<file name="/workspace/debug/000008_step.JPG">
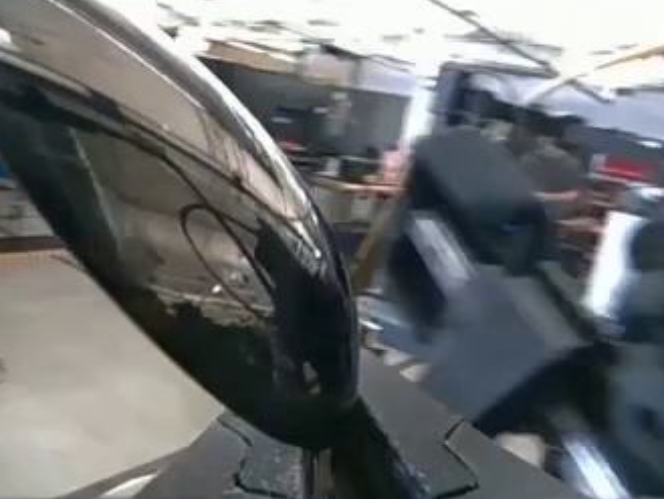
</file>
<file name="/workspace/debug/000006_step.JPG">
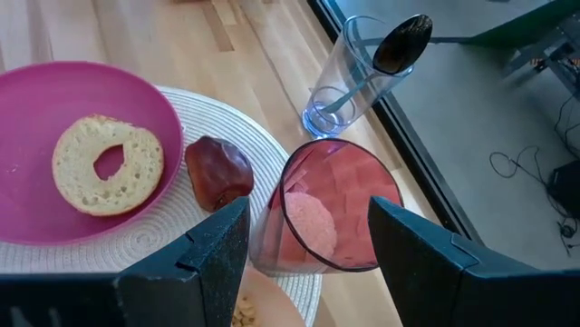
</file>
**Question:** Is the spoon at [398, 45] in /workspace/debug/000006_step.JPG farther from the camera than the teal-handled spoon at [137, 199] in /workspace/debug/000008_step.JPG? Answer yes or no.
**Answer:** Yes.

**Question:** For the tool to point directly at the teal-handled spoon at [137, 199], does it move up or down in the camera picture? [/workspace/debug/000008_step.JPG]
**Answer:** up

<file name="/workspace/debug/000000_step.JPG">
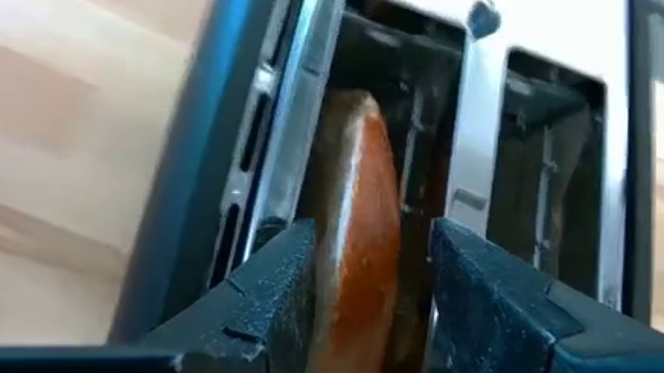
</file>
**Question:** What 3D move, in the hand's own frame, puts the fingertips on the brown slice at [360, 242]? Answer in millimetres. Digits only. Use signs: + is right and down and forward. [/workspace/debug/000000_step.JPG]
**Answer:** [-5, -3, -3]

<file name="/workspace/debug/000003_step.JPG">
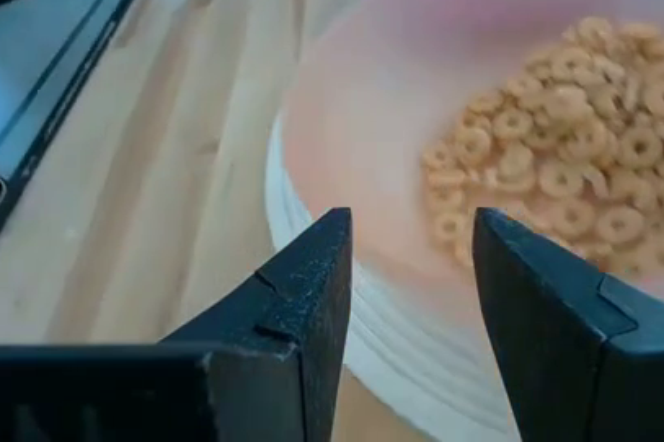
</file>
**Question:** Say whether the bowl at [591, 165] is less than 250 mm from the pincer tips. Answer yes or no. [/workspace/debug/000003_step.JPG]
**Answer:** Yes.

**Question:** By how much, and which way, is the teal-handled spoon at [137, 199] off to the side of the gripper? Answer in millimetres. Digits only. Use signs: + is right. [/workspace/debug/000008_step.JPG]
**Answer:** -22

